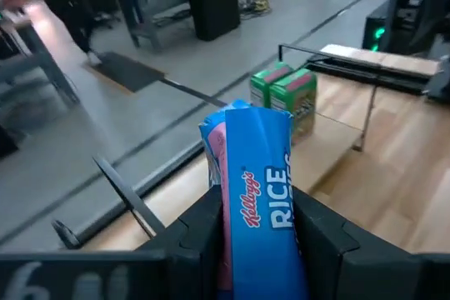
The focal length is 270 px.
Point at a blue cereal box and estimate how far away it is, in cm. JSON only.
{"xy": [268, 272], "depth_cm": 7.4}
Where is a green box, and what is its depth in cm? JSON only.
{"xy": [267, 76], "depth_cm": 46.9}
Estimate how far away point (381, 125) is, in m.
0.585
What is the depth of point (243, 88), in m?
2.381
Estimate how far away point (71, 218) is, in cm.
166.0
